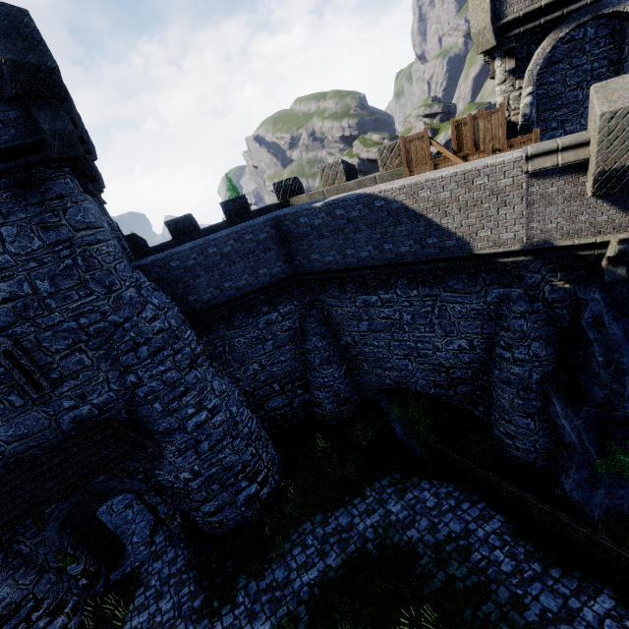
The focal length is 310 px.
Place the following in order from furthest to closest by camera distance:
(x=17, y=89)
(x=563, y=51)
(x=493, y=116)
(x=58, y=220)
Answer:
(x=563, y=51) > (x=493, y=116) > (x=58, y=220) > (x=17, y=89)

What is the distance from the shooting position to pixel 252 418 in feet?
44.9

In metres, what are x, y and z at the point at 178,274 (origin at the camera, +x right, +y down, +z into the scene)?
(-5.37, -1.57, 12.40)

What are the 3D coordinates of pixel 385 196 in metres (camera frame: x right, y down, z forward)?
(2.30, -3.83, 10.16)

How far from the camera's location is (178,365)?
1104 centimetres

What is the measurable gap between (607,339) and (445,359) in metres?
5.06

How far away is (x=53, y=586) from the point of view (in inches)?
434

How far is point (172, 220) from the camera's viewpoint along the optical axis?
15.5m

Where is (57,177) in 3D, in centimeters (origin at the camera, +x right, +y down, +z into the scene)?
(-707, -377, 866)

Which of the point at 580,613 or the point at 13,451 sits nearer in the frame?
the point at 580,613

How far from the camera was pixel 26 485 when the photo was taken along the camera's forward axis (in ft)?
31.6

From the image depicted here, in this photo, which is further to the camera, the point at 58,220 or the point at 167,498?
the point at 167,498

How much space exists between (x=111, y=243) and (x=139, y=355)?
3.67 meters

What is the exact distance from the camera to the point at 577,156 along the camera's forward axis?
7531mm

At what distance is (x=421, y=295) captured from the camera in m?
12.0

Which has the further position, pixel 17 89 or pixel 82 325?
pixel 82 325

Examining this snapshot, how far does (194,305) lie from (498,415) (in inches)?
499

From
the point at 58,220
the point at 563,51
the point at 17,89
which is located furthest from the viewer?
the point at 563,51

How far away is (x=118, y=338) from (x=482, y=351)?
12854 mm

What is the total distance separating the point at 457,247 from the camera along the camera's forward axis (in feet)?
32.6

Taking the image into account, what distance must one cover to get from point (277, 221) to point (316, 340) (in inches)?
223

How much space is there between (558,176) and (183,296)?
1275cm

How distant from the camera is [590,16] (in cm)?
914
